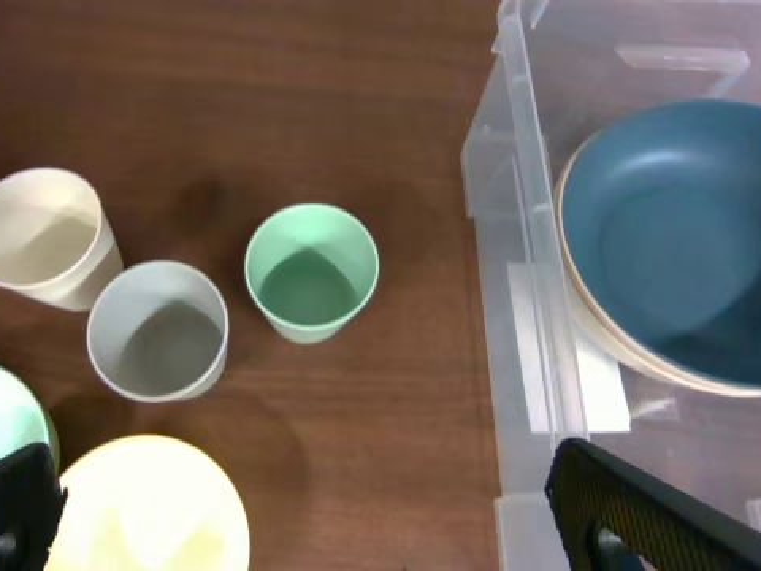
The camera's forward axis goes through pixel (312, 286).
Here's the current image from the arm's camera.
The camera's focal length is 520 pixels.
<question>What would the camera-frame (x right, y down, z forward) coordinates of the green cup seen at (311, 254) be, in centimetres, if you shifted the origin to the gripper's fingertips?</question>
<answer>(0.1, -5.7, 26.9)</answer>
